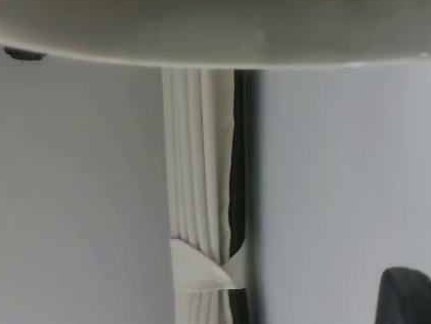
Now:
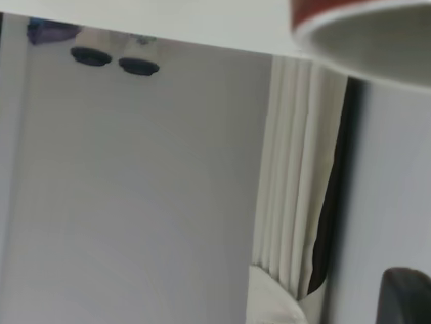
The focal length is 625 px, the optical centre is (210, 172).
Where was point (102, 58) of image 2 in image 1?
out of view
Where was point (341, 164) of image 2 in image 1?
[243, 125]
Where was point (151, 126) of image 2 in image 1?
[48, 113]
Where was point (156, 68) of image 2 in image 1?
[44, 52]
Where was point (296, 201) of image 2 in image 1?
[204, 168]
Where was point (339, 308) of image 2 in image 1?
[261, 265]
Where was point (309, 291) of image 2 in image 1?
[231, 254]
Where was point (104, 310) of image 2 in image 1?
[30, 307]
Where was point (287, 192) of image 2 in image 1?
[194, 161]
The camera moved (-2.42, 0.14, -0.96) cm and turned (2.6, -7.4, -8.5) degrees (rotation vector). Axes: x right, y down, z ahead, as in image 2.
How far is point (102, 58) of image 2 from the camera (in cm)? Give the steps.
Match in image 1: out of view, so can't triangulate
Depth ≈ 154.3 cm
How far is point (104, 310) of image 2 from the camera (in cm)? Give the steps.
Match in image 1: (30, 307)
Lens distortion: small
Corrected for the turn = (30, 307) rotated by (-2.6, 7.4, 8.5) degrees = (94, 311)
Parallax in x = 94 - 104 = -10 px
Pixels from centre = 94 - 210 = -116 px
Depth = (focal length · move right - pixels from centre · move ahead) / parallax = (625 · (-2.42) - (-116) · (-0.96)) / (-10) = (-1512.5 - 111.36) / (-10) = -1623.86 / (-10) = 162.4 cm
